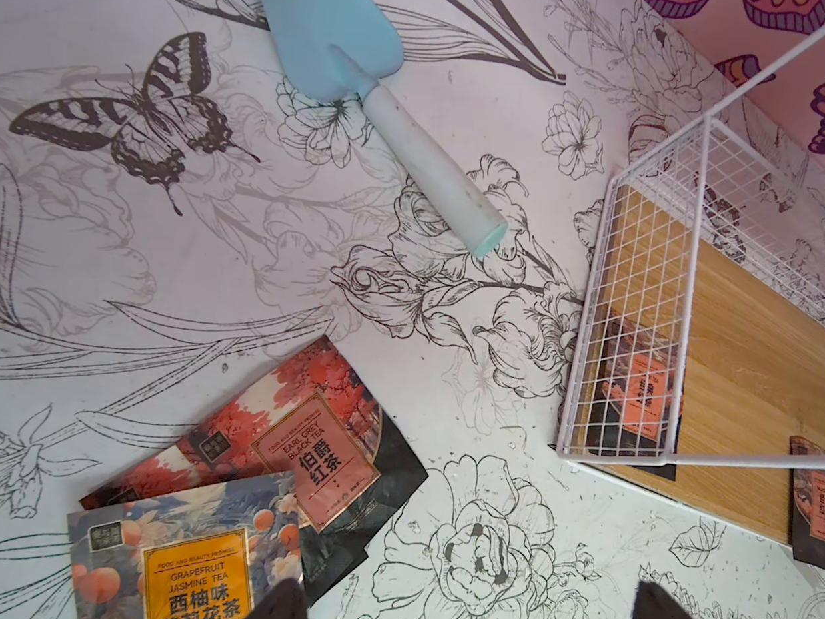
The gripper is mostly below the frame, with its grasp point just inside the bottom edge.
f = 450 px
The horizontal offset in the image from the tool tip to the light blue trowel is 0.076 m left.
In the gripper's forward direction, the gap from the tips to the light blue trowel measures 0.237 m.
